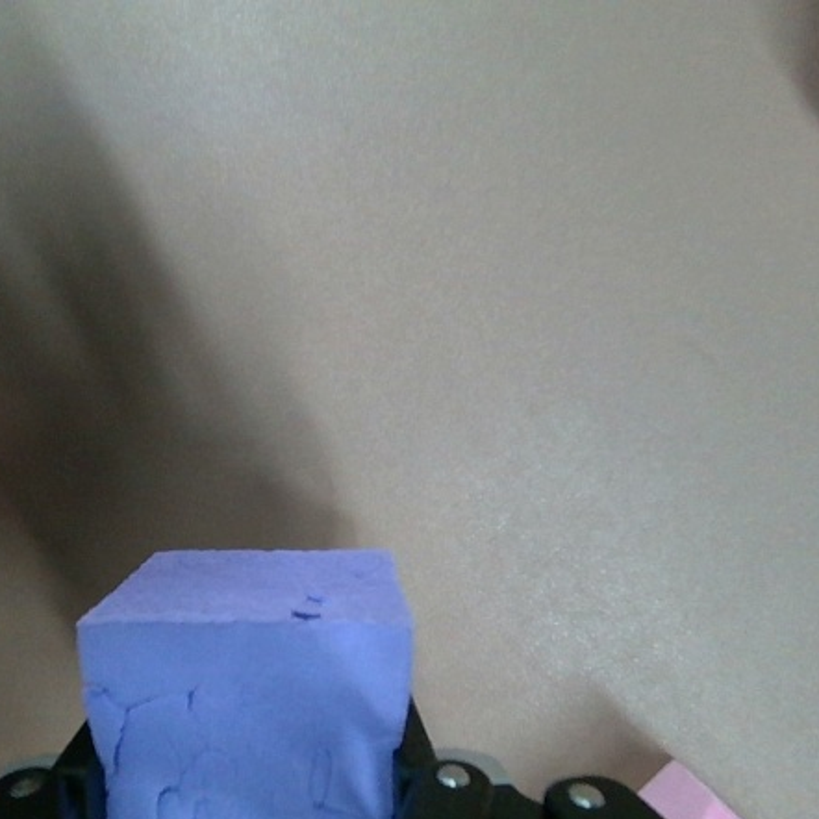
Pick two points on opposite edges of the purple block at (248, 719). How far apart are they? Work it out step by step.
Actual size ≈ 5.4 cm
Edge pixels: (89, 719), (404, 719)
Size in pixels = 404 - 89 = 315 px
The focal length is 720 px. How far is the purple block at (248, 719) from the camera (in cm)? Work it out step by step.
Depth = focal length · actual size / size in pixels = 720 · 5.4 / 315 = 12.3 cm
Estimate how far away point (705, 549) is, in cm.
20.3
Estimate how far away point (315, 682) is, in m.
0.119
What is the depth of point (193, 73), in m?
0.201
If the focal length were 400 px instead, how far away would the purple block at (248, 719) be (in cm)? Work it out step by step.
Depth = focal length · actual size / size in pixels = 400 · 5.4 / 315 = 6.9 cm
